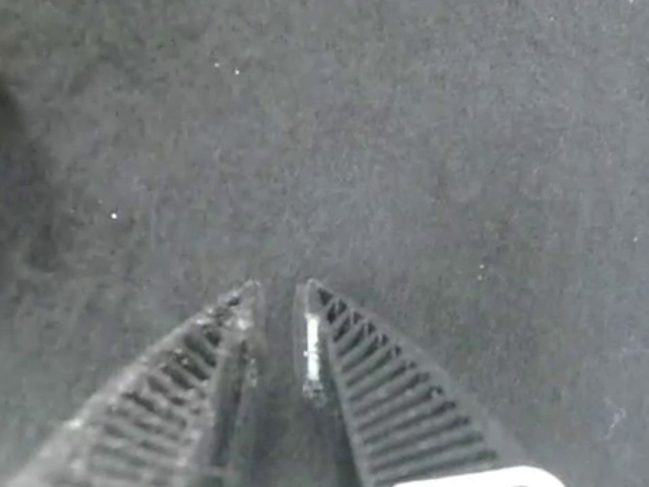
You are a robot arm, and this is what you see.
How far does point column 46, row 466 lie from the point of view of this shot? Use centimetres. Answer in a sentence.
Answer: Along the camera's viewing axis, point column 46, row 466 is 8.6 centimetres out.
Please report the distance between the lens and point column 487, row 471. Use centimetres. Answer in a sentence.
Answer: Point column 487, row 471 sits 8.7 centimetres from the camera.
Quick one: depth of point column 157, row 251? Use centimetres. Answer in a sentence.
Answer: The camera sees point column 157, row 251 at a depth of 14.5 centimetres.
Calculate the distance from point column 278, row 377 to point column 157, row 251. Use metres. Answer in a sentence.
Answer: Taking depth into account, point column 278, row 377 and point column 157, row 251 are 0.040 metres apart.
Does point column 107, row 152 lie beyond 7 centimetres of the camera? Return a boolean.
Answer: true
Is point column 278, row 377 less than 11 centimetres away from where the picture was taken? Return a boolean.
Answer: false
